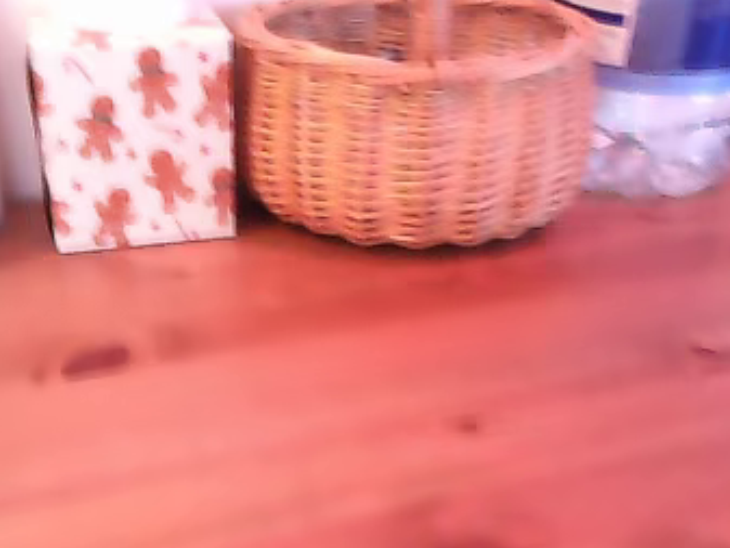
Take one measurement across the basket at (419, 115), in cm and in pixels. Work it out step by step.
Actual size ~ 22.0 cm
Opposite edges: (271, 212), (545, 0)
Size in pixels = sqrt((545 - 271)**2 + (212 - 0)**2) = 346 px
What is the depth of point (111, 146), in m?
0.563
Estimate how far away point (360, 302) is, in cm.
55.2
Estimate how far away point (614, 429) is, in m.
0.452
